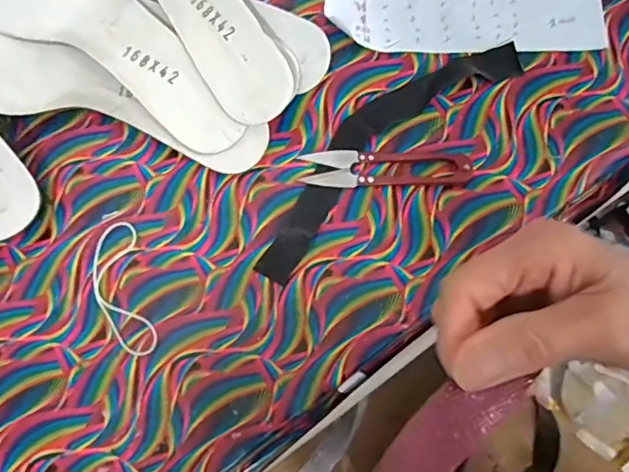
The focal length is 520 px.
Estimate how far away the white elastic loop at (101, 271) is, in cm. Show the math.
Edges: (111, 224), (137, 357)
Real size ≈ 8.9 cm
Apparent size = √((137 − 111)² + (357 − 224)²) = 136 px
Depth = focal length × real size / apparent size = 520 × 8.9 / 136 = 34.0 cm
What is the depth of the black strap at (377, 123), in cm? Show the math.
Edges: (254, 270), (508, 43)
Real size ≈ 23.9 cm
Apparent size = √((508 − 254)² + (270 − 43)²) = 341 px
Depth = focal length × real size / apparent size = 520 × 23.9 / 341 = 36.4 cm
